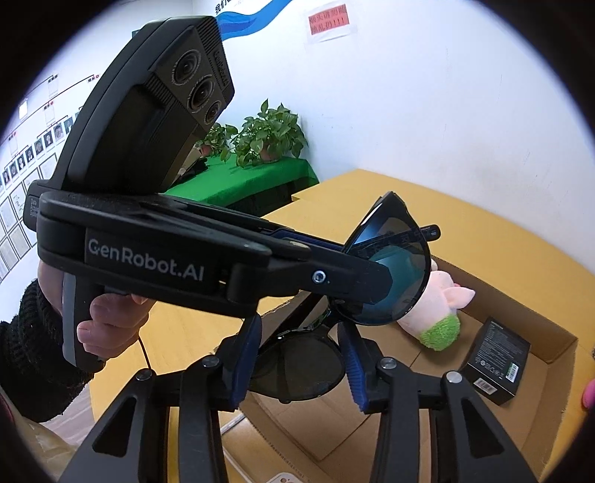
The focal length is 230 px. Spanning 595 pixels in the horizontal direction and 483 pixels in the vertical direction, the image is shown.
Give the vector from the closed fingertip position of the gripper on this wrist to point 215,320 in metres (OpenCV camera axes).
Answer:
(-0.163, 0.085, 0.281)

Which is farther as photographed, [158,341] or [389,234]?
[158,341]

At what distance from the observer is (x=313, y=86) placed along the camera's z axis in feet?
2.920

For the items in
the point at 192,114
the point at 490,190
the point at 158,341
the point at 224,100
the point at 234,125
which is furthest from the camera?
the point at 234,125

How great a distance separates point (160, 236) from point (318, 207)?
2.257 ft

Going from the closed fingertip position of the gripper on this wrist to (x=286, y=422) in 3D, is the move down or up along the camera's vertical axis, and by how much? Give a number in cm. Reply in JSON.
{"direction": "down", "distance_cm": 18.1}

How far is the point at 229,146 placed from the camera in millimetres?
1272

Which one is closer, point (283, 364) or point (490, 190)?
point (283, 364)

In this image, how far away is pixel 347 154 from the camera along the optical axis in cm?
100.0

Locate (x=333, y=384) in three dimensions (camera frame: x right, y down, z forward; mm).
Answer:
(20, 72, 114)

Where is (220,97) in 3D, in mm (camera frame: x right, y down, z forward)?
(-49, -99, 109)

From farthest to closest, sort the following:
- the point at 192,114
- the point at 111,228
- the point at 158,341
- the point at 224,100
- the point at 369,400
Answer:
the point at 158,341, the point at 224,100, the point at 192,114, the point at 369,400, the point at 111,228

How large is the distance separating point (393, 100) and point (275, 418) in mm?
990

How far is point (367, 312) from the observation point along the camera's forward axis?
11.2 cm

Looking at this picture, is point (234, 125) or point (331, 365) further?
point (234, 125)

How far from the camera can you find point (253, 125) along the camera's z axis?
3.572ft

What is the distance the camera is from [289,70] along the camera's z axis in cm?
92.5

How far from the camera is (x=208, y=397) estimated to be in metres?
0.060

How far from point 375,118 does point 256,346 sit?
964mm

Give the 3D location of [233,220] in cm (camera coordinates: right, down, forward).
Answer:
(-3.8, -2.1, 12.9)

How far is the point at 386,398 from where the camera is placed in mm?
63

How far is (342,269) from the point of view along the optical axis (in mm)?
91

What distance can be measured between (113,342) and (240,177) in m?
1.160

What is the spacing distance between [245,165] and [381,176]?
81.1 cm

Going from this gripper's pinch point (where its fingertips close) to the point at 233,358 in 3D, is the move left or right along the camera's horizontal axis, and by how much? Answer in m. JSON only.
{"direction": "left", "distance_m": 0.027}

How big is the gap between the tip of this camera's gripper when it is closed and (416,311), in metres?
0.218

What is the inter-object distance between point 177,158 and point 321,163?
3.814 feet
